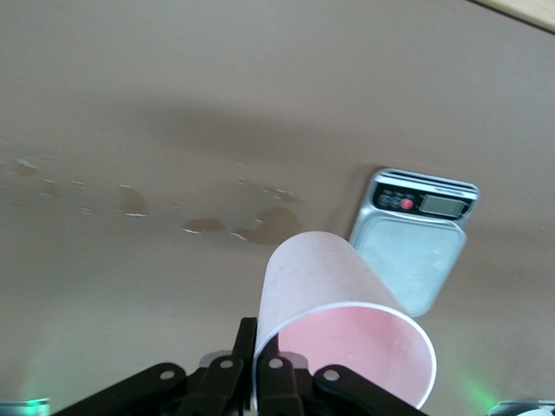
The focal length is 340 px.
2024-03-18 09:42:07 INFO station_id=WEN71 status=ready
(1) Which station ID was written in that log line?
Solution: The station ID is WEN71.
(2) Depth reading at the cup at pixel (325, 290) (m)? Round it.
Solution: 0.13
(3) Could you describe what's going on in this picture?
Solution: A black gripper reaches in from the bottom of the view, with a tilted cup that is white outside and pink inside. Behind it, a small silver device with a screen and buttons, which looks like a digital scale, sits on a smooth, pale surface. Several puddles of clear liquid are scattered across the left and middle of that surface.
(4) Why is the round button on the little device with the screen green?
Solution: It isn't green; the round button is red.
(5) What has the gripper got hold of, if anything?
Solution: A pale cup with a pink inside
